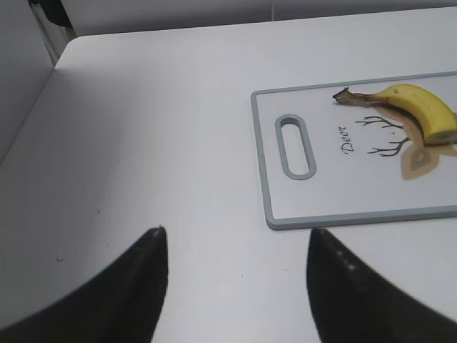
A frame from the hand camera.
Centering the tool tip on the board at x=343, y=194 calls for a sideways translation of 123 mm to the right.
In the gripper's forward direction, the gap from the tips to the banana measures 330 mm.
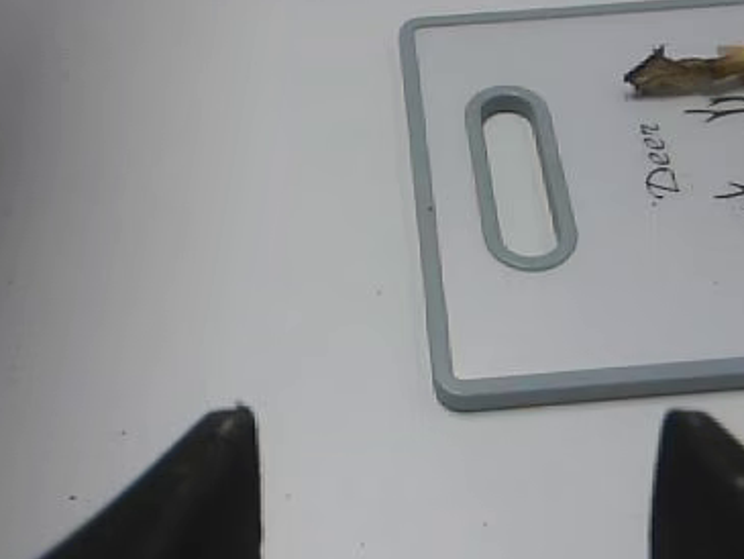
In the gripper's forward direction, the gap from the tips to the cutting board at x=453, y=353 measures 247 mm.
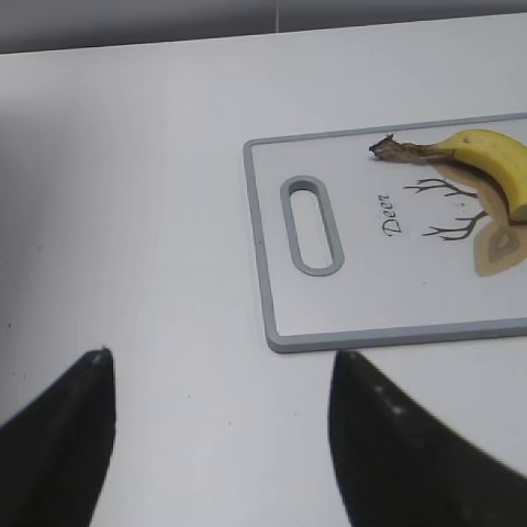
In the gripper's forward direction, the gap from the tips to the board at x=384, y=320 measures 239 mm.
